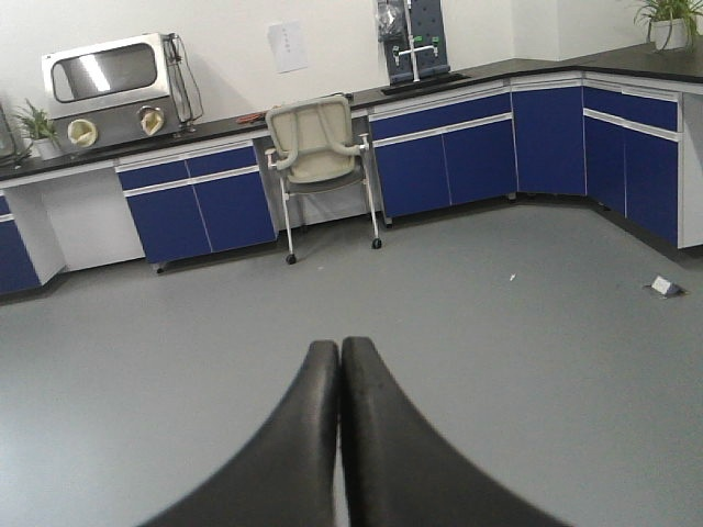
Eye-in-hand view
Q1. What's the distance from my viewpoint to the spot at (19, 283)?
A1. About 3.147 metres.

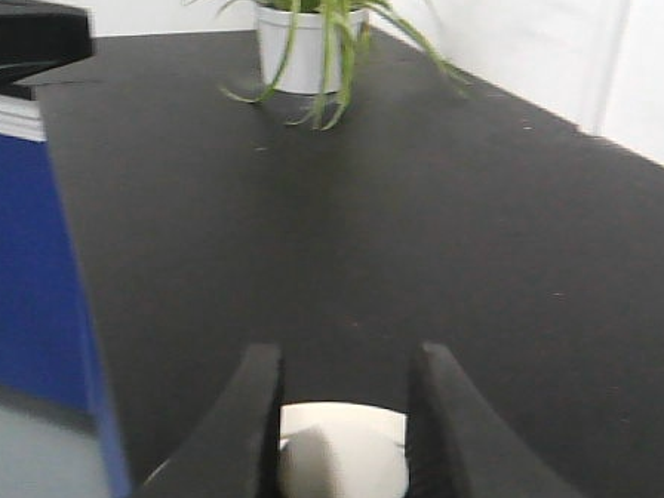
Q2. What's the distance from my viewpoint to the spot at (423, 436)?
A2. About 0.104 metres.

